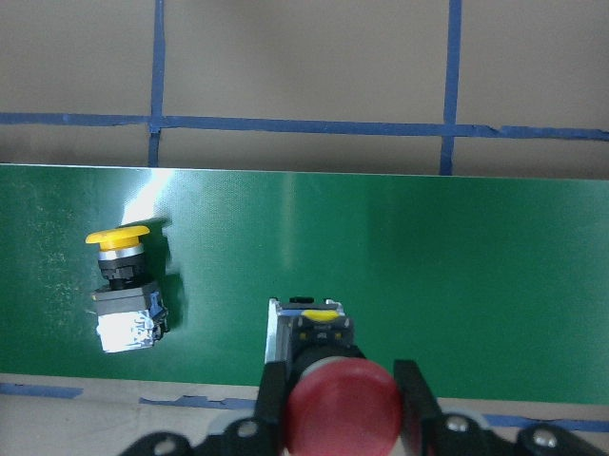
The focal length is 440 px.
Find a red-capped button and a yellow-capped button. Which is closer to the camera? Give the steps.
Red-capped button: pixel (343, 409), depth ~ 13.6 cm
Yellow-capped button: pixel (118, 284), depth ~ 29.5 cm
Depths: 13.6 < 29.5
Closer to the camera: red-capped button
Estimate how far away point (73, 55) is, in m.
0.372
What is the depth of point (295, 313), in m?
0.182
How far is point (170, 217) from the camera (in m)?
0.310
